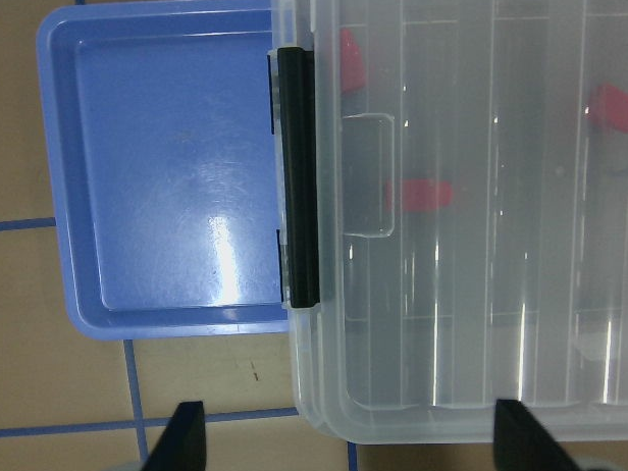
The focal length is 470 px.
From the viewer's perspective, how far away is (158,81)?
0.483 metres

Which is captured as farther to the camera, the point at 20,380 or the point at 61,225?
the point at 20,380

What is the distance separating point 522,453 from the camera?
0.411 ft

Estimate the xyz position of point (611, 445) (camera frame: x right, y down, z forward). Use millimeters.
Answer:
(343, 242, 540)

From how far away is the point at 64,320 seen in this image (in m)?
0.520

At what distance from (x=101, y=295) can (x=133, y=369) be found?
9.1 cm

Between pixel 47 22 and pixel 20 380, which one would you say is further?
pixel 20 380

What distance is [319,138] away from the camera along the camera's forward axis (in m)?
0.324

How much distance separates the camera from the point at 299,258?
1.083 ft

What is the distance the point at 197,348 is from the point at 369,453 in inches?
9.03

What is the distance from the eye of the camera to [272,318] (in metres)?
0.505

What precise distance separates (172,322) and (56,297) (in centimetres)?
13.4

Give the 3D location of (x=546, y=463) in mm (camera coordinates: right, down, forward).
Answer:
(56, 54, 112)

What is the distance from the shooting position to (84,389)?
532 mm

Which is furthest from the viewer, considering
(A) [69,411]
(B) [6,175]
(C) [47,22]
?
(A) [69,411]

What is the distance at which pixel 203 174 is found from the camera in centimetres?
49.6

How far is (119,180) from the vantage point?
49.8 cm

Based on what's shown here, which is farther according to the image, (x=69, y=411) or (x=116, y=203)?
(x=69, y=411)

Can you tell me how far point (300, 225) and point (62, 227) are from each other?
0.946 ft

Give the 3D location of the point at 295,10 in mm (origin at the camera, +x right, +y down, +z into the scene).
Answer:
(-13, -151, 315)

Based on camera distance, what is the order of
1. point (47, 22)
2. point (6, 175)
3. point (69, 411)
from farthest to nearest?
point (69, 411), point (6, 175), point (47, 22)

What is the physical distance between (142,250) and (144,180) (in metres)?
0.074

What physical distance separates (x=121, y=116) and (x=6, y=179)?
0.142m
